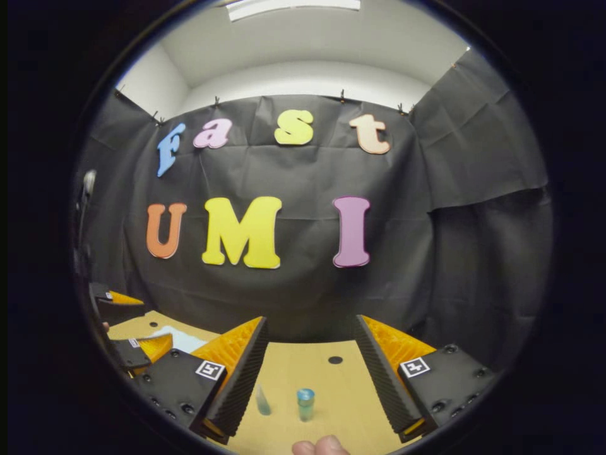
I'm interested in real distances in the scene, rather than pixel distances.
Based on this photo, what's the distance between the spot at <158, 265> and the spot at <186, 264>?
about 22.1 cm
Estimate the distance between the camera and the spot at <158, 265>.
about 87.7 cm
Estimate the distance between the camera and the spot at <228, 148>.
about 89.2 cm
